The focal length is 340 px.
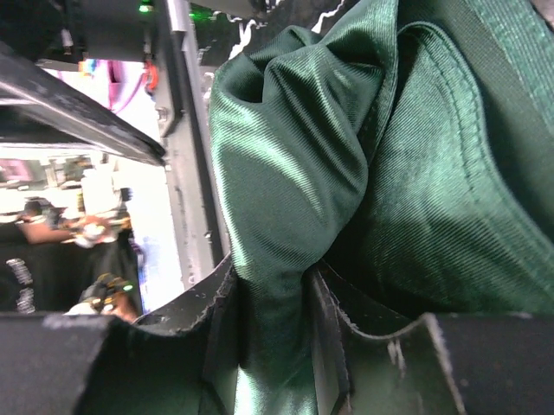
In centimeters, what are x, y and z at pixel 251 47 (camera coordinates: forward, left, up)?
(17.5, 1.5, 8.5)

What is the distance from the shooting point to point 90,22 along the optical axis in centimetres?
27.4

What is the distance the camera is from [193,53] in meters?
0.257

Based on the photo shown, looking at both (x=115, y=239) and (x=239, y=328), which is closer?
(x=239, y=328)

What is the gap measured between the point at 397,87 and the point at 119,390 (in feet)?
0.317

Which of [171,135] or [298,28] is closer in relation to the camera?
[298,28]

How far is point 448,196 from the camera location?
3.55 inches

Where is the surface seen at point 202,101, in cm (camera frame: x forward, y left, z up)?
(26.5, 6.1, 8.6)

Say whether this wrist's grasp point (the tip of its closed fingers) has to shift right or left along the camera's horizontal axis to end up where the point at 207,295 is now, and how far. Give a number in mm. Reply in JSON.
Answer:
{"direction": "left", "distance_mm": 18}

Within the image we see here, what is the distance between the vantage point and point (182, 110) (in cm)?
29.0

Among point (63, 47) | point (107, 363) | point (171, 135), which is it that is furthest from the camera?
point (171, 135)

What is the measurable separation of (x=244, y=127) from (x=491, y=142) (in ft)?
0.204

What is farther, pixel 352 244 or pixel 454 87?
pixel 352 244

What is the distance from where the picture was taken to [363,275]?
0.394ft

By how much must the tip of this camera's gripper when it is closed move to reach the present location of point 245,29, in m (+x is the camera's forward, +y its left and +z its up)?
(0.028, 0.017, 0.115)

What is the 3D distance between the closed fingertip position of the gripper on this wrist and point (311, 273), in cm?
3.8

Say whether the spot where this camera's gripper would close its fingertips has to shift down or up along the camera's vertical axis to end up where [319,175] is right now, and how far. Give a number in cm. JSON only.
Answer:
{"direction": "up", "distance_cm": 3.0}

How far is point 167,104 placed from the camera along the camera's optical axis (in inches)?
11.99

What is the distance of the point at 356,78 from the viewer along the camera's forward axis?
0.317ft

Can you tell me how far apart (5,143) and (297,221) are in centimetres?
11.0

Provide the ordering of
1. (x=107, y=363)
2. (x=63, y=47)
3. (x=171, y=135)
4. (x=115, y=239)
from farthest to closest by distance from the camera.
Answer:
(x=115, y=239)
(x=171, y=135)
(x=63, y=47)
(x=107, y=363)

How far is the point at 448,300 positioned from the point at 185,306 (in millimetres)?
71

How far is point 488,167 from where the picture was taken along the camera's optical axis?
0.264 ft

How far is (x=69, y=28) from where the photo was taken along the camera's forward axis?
0.272 m

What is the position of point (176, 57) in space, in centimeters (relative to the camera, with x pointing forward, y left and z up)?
(28.7, 8.9, 13.1)

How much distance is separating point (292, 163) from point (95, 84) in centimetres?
77.8

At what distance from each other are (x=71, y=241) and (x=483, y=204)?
1180 mm
